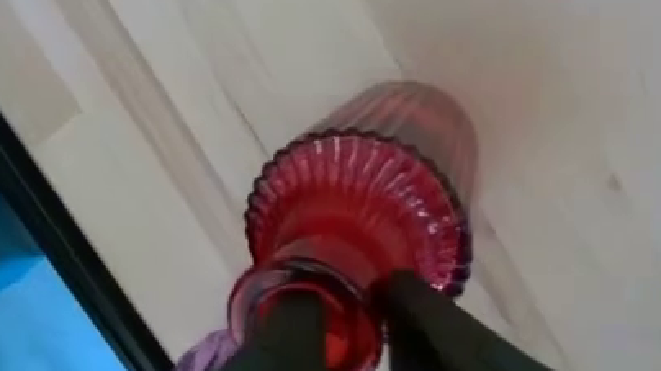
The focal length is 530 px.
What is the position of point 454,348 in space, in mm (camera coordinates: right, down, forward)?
(17, 22, 71)

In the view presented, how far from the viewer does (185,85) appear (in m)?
0.225

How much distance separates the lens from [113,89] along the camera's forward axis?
235 millimetres

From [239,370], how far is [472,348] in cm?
3.1

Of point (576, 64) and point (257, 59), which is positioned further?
point (257, 59)

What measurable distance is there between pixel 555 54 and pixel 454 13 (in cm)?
3.7

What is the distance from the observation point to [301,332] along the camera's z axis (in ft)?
0.244

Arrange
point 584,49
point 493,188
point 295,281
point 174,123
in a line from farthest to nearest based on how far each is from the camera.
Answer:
1. point 174,123
2. point 493,188
3. point 584,49
4. point 295,281

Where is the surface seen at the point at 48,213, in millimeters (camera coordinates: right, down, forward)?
(-146, 14, 268)

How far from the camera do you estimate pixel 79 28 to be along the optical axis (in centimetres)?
23.0

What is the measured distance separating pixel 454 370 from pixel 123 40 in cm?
20.7

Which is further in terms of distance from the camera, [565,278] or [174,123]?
[174,123]

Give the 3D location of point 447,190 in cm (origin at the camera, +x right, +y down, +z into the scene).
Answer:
(2.5, 0.1, 11.7)

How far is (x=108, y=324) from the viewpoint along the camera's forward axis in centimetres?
27.9

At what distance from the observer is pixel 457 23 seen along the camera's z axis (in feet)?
0.621

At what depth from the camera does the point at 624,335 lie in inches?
8.19

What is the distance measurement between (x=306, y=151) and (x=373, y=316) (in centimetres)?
4.3

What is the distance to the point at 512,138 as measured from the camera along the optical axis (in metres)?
0.196

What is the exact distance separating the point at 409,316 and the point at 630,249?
148mm

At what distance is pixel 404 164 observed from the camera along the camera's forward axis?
115 millimetres

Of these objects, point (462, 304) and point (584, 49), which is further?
point (462, 304)

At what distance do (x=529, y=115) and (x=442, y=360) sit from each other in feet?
0.464

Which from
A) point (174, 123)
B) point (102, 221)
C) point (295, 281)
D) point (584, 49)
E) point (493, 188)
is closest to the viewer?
point (295, 281)
